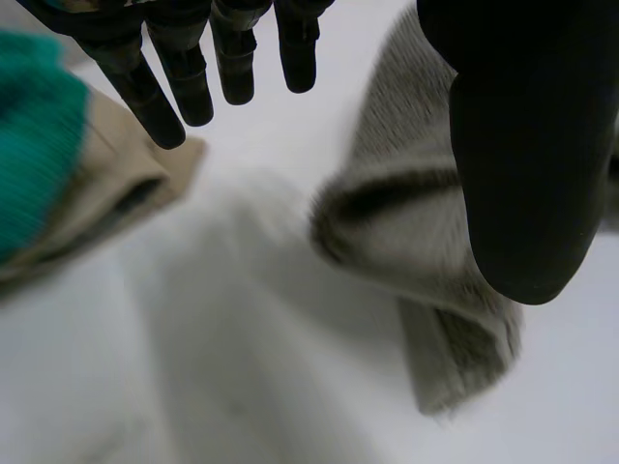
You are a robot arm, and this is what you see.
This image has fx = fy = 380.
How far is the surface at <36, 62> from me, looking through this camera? Approx. 7.8 inches.
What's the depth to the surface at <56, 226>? Approx. 8.2 inches.
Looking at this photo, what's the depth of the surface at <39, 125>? Approx. 7.5 inches.
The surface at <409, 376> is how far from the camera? Approx. 6.0 inches.
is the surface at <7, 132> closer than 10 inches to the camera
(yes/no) Yes.
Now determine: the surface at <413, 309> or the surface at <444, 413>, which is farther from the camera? The surface at <413, 309>.
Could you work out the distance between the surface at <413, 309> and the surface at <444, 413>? Approx. 1.7 inches.
